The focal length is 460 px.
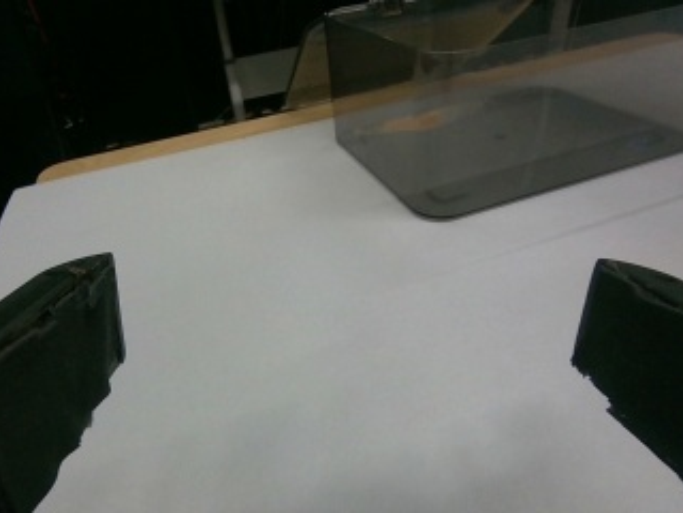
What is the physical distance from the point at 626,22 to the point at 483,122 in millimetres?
91

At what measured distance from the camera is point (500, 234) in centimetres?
27.5

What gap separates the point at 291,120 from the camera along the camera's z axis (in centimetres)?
44.8

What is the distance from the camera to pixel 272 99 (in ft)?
5.590

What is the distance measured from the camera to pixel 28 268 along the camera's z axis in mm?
277

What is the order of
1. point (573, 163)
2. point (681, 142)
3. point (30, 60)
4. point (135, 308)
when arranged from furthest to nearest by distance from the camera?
point (30, 60) > point (681, 142) > point (573, 163) > point (135, 308)

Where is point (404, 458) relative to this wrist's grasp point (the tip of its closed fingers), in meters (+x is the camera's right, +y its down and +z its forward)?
(0.022, 0.065, 0.054)

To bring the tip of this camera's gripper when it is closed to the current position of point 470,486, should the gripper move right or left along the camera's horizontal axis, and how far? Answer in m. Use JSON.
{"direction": "right", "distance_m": 0.043}

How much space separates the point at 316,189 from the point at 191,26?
1.399 m

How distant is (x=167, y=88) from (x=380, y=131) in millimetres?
1475

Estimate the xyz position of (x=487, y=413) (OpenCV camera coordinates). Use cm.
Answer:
(5.6, 6.0, 18.2)

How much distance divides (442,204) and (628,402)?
20.8 centimetres

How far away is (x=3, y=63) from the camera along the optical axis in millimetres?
1125

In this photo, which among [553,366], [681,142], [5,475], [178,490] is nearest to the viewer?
[5,475]

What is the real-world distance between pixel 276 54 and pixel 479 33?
4.477 ft

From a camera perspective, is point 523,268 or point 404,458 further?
point 523,268

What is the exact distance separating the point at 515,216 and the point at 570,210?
0.034m

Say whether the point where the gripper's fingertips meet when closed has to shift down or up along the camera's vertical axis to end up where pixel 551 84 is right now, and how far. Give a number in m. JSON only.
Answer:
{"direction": "up", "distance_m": 0.101}

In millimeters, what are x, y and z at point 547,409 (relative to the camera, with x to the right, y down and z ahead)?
(78, 58, 182)

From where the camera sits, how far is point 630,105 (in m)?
0.293

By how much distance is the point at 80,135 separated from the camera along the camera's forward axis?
5.234 ft

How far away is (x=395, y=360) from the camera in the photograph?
205mm

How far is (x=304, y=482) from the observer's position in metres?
0.163

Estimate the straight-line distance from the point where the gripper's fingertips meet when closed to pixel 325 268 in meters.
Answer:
0.146

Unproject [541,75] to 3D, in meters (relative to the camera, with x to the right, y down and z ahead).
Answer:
(0.106, -0.096, 0.254)

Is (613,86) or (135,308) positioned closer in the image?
(135,308)

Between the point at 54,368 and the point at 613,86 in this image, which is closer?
the point at 54,368
